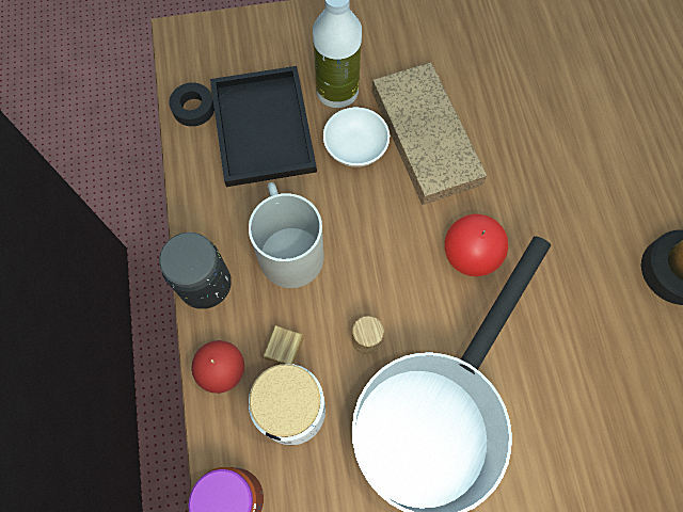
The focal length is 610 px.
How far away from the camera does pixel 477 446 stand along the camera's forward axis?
734 millimetres

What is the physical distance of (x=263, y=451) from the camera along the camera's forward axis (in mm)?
734

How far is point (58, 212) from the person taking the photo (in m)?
1.303

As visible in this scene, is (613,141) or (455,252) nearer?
(455,252)

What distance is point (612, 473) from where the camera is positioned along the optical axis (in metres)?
0.728

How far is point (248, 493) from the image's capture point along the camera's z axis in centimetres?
63.0

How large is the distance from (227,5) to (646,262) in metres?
1.729

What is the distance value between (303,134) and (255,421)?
0.426m

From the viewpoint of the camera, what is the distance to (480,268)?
758mm

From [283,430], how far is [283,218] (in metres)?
0.282

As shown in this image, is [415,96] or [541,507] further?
[415,96]

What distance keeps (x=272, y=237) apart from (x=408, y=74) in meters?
0.310

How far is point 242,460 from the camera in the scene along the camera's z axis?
0.731 metres

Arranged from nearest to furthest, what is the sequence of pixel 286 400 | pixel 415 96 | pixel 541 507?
pixel 286 400, pixel 541 507, pixel 415 96

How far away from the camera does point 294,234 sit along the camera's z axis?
826mm

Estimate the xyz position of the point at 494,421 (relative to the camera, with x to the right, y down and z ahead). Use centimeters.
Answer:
(17.5, 19.0, 70.0)

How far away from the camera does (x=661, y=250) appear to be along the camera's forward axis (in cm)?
78.8

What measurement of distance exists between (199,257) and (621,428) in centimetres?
54.9

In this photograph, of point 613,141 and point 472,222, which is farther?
point 613,141

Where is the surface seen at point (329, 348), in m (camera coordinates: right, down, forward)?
(-0.016, 0.117, 0.777)

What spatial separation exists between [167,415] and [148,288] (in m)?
0.360

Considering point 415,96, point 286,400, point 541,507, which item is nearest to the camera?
point 286,400

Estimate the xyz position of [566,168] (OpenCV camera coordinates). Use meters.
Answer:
(0.319, -0.125, 0.867)
